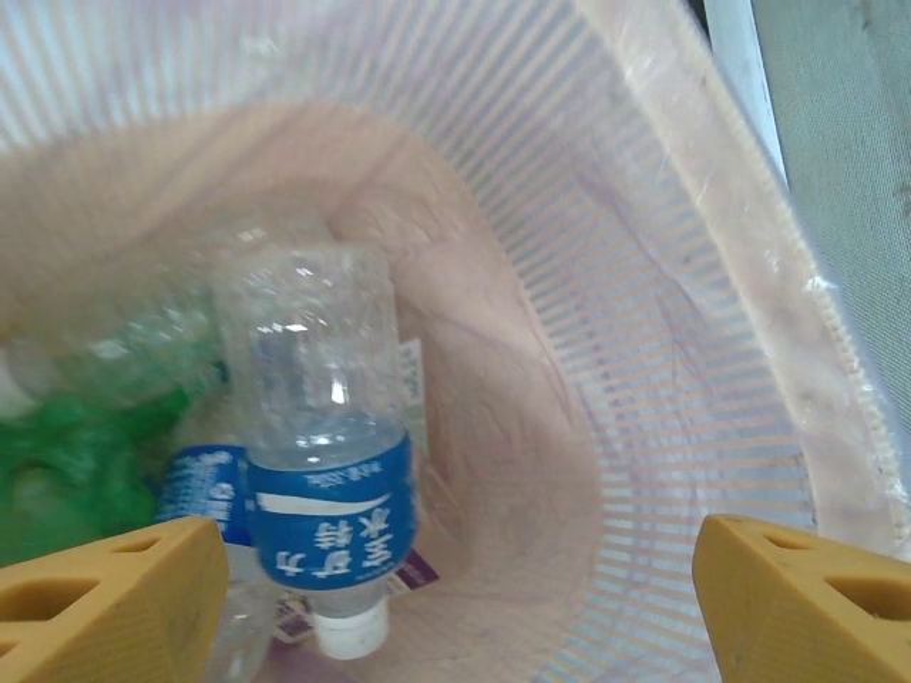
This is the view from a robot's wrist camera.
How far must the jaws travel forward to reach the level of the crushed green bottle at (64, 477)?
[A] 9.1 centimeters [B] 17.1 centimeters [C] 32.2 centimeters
A
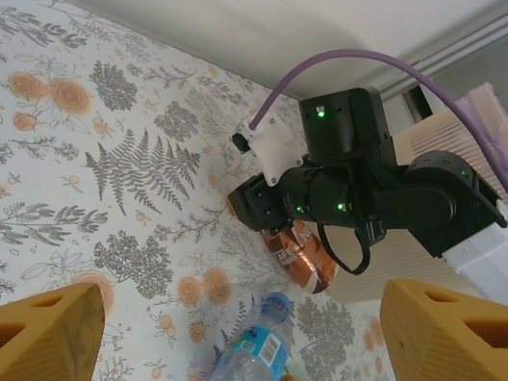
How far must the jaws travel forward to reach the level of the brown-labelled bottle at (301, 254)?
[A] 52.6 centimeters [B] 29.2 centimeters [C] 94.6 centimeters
B
